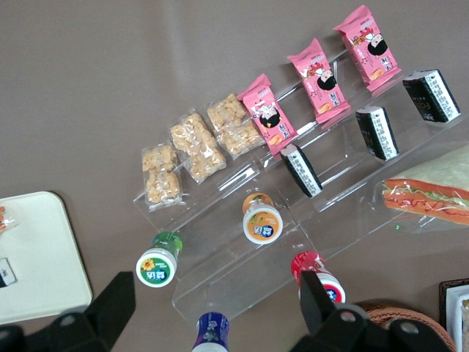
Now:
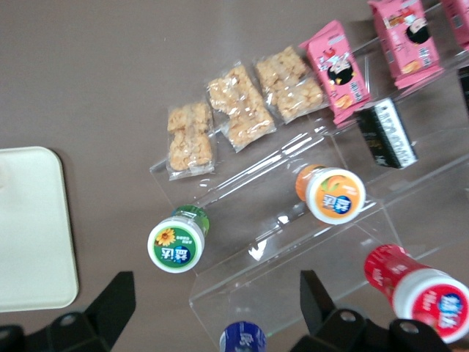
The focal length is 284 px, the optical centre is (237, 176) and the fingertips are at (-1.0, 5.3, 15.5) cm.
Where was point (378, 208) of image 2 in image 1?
[297, 227]
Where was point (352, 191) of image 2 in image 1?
[272, 222]
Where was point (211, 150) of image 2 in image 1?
[178, 184]
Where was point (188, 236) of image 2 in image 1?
[163, 262]
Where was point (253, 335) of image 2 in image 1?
[218, 321]
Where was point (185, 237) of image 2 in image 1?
[161, 263]
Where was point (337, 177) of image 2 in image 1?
[261, 213]
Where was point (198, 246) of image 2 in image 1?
[171, 267]
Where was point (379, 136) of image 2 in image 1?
[295, 175]
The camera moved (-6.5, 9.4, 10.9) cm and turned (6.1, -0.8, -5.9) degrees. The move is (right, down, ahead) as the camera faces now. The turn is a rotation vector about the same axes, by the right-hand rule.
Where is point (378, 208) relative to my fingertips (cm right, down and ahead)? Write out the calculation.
Same point in image 1: (297, 227)
Lens distortion: small
Without the rotation = (297, 227) rotated by (-6.1, 0.8, 5.9) degrees = (295, 265)
Parallax in x = 295 - 378 = -83 px
Pixels from centre = 295 - 237 = 58 px
Depth = (focal length * move right - pixels from centre * move ahead) / parallax = (284 * (-6.5) - 58 * 10.9) / (-83) = (-1846 - 632.2) / (-83) = -2478.2 / (-83) = 29.9 cm
Right of the camera: about 15.0 cm
Down from the camera: about 3.4 cm
Offset = (right, down, depth) - fingertips = (15.0, 3.4, 29.9) - (-1.0, 5.3, 15.5) = (16.0, -1.9, 14.4) cm
Would the fingertips close on that exact spot? no
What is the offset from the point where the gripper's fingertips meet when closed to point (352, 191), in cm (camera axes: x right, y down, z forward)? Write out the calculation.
Same point in image 1: (272, 222)
Lens distortion: small
Without the rotation = (272, 222) rotated by (-6.1, 0.8, 5.9) degrees = (270, 257)
Parallax in x = 270 - 352 = -82 px
Pixels from centre = 270 - 237 = 33 px
Depth = (focal length * move right - pixels from centre * move ahead) / parallax = (284 * (-6.5) - 33 * 10.9) / (-82) = (-1846 - 359.7) / (-82) = -2205.7 / (-82) = 26.9 cm
Right of the camera = (x - centre x) * depth / focal length = (352 - 237) * 26.9 / 284 = 10.9 cm
Down from the camera = (y - centre y) * depth / focal length = (191 - 176) * 26.9 / 284 = 1.4 cm
Offset = (right, down, depth) - fingertips = (10.9, 1.4, 26.9) - (-1.0, 5.3, 15.5) = (11.9, -3.9, 11.4) cm
Would the fingertips close on that exact spot? no
